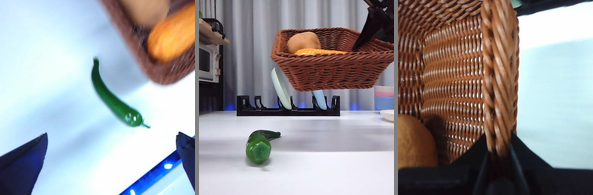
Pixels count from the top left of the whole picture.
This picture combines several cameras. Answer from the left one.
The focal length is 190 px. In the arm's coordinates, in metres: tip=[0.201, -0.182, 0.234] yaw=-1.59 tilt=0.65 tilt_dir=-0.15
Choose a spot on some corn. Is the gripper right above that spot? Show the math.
Corn: pixel (183, 29)
Going straight down, the gripper lands at: (102, 150)
Error right in the picture ≈ 0.108 m
Error up in the picture ≈ 0.157 m
Picture right, in the arm's axes = (cos(yaw), sin(yaw)) = (cos(-1.59), sin(-1.59)) = (-0.019, -1.000)
Picture up, in the arm's axes = (-sin(yaw), cos(yaw)) = (1.000, -0.019)
Move = error right × picture right + error up × picture up = 0.108 × (-0.019, -1.000) + 0.157 × (1.000, -0.019) = (0.155, -0.111) m
Target = tip + move = (0.201, -0.182) + (0.155, -0.111) = (0.356, -0.293) m
Length of the move = √(0.155² + (-0.111)²) = 0.191 m
Lined up (within 0.02 m)? 0.191 ≥ 0.02, so no
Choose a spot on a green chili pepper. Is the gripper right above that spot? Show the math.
Green chili pepper: pixel (113, 98)
Going straight down, the gripper lands at: (102, 150)
Error right in the picture ≈ 0.018 m
Error up in the picture ≈ 0.085 m
Picture right, in the arm's axes = (cos(yaw), sin(yaw)) = (cos(-1.59), sin(-1.59)) = (-0.019, -1.000)
Picture up, in the arm's axes = (-sin(yaw), cos(yaw)) = (1.000, -0.019)
Move = error right × picture right + error up × picture up = 0.018 × (-0.019, -1.000) + 0.085 × (1.000, -0.019) = (0.085, -0.020) m
Target = tip + move = (0.201, -0.182) + (0.085, -0.020) = (0.286, -0.202) m
Length of the move = √(0.085² + (-0.020)²) = 0.087 m
Lined up (within 0.02 m)? 0.087 ≥ 0.02, so no
